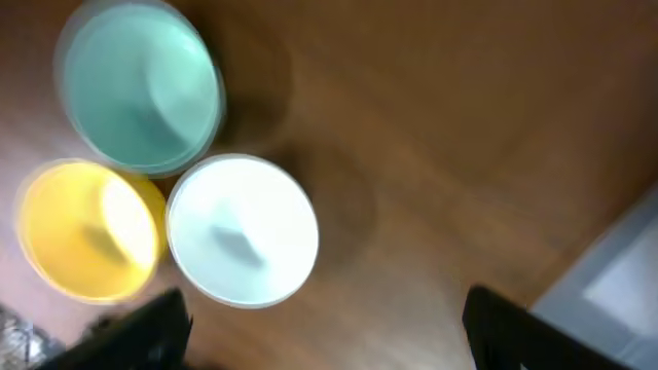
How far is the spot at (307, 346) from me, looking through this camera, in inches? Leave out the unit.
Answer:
13.0
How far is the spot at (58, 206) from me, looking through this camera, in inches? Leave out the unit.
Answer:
11.6
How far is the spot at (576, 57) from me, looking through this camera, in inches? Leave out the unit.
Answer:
10.1
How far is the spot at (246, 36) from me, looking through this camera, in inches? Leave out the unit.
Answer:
11.0
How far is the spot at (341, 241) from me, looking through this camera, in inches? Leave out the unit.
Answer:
12.0
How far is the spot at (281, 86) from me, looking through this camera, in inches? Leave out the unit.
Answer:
11.2
